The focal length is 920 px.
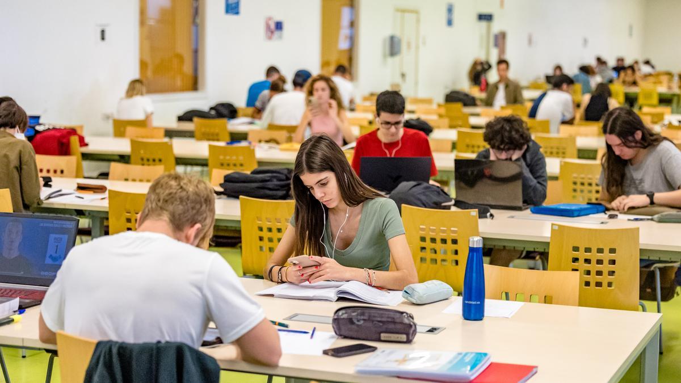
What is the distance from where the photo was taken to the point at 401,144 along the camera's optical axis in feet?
17.3

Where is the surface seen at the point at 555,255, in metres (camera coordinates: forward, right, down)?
(3.65, 0.85, 0.25)

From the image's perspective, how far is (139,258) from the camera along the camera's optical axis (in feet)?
6.75

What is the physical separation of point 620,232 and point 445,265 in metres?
0.78

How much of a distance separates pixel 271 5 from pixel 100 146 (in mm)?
6860

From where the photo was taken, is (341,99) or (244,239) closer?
(244,239)

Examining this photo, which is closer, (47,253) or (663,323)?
(47,253)

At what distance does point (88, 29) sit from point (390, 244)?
308 inches

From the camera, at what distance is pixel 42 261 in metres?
2.88

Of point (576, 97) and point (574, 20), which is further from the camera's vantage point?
point (574, 20)

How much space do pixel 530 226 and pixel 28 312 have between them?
2.38 meters

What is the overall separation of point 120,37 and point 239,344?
913cm

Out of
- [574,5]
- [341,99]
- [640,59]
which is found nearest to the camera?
[341,99]

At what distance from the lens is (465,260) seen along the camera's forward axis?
3.95 meters

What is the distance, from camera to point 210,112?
11156 mm

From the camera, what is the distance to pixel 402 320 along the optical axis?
241cm

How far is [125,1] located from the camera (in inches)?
422

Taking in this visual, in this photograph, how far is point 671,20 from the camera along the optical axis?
30.3 m

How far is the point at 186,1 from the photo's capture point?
12.1 m

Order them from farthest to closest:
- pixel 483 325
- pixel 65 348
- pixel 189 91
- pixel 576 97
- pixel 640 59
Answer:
1. pixel 640 59
2. pixel 576 97
3. pixel 189 91
4. pixel 483 325
5. pixel 65 348

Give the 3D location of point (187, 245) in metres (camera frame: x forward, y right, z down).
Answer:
(2.07, -0.34, 0.12)

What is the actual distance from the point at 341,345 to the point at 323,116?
484 centimetres

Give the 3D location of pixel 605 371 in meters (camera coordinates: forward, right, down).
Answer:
(2.22, 0.64, 0.43)
